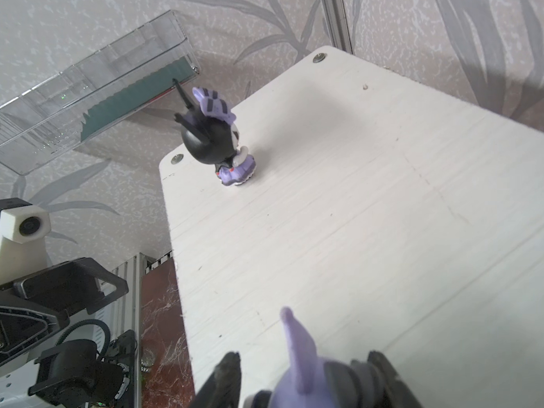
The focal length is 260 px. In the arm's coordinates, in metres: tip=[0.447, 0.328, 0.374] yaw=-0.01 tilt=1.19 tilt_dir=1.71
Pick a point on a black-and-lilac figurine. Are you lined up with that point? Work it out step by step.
Black-and-lilac figurine: at (211, 133)
Spot straight below the gripper: (311, 372)
Offset right in the picture ~ -0.040 m
Offset up in the picture ~ 0.109 m
Picture right, in the arm's axes = (cos(yaw), sin(yaw)) = (cos(-0.01), sin(-0.01)) = (1.000, -0.010)
Picture up, in the arm's axes = (-sin(yaw), cos(yaw)) = (0.010, 1.000)
Move = offset right * picture right + offset up * picture up = -0.040 * (1.000, -0.010) + 0.109 * (0.010, 1.000) = (-0.039, 0.109) m
Target = tip + move = (0.447, 0.328) + (-0.039, 0.109) = (0.408, 0.437) m
Length of the move = sqrt((-0.039)**2 + 0.109**2) = 0.116 m
Lined up (within 0.02 m)? 0.116 >= 0.02, so no
